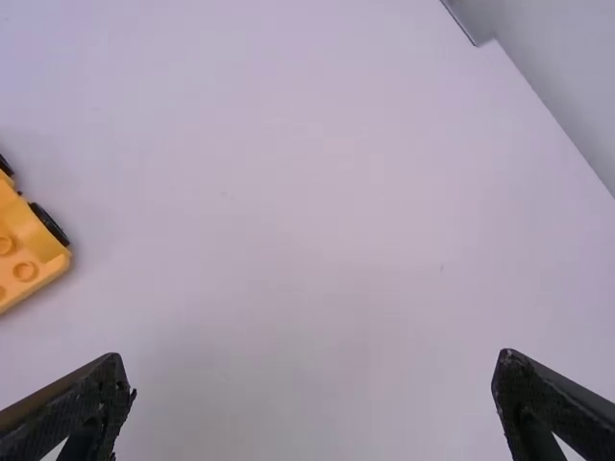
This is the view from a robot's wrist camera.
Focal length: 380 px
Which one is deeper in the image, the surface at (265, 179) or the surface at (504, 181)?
That would be the surface at (504, 181).
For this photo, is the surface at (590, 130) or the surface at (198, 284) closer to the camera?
The surface at (198, 284) is in front.
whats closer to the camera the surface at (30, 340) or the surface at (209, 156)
The surface at (30, 340) is nearer.
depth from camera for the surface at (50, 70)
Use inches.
Approximately 8.8 inches.
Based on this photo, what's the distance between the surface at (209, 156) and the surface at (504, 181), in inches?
It's about 9.2 inches.
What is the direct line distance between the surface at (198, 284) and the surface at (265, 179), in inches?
Around 3.1 inches, point to point.
